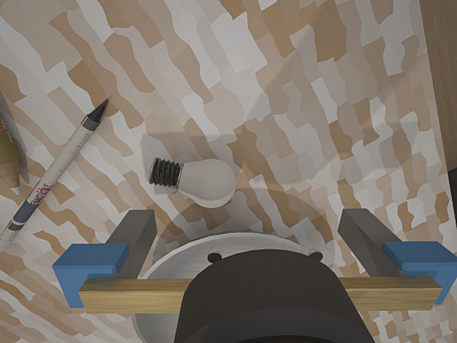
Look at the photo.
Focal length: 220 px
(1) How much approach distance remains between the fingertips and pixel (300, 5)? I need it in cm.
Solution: 3.3 cm
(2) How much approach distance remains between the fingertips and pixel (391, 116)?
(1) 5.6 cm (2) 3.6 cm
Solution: (2) 3.6 cm
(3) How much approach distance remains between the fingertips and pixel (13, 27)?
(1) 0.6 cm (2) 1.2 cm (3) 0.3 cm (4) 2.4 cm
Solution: (4) 2.4 cm
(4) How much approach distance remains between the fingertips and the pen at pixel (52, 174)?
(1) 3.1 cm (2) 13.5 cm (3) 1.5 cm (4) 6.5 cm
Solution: (3) 1.5 cm
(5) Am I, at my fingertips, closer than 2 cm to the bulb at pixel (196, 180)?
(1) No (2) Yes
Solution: (1) No
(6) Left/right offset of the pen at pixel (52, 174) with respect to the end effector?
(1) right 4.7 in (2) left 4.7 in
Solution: (2) left 4.7 in
